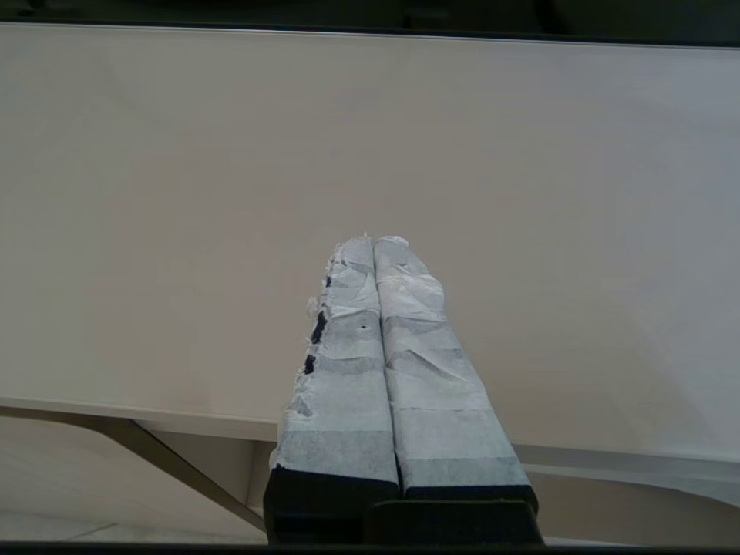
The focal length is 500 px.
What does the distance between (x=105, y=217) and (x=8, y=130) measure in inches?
4.25

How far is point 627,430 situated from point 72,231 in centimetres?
29.1

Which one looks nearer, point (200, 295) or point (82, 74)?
point (200, 295)

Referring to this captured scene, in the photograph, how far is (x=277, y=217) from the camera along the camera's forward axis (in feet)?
0.90

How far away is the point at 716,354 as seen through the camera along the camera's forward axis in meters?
0.24

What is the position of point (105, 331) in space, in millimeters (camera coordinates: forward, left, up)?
(233, 129, -26)

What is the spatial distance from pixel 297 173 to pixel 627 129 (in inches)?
8.02

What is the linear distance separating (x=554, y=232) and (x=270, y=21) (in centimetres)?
25.4

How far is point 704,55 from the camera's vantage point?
36.0 cm

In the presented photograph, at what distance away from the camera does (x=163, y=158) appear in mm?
294

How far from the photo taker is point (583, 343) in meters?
0.24

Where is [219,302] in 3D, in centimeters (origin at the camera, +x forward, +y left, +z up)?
(24.4, 7.5, -1.2)

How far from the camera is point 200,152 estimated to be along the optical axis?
0.974ft

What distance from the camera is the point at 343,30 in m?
0.36

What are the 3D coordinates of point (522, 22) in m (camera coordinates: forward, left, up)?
(0.377, -0.111, 0.187)

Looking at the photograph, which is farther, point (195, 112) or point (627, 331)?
point (195, 112)

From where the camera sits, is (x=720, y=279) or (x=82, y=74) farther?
(x=82, y=74)

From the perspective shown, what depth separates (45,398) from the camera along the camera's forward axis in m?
0.21

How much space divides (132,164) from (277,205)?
9.5cm

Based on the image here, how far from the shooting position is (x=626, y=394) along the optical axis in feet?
0.75

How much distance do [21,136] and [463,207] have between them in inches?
10.88
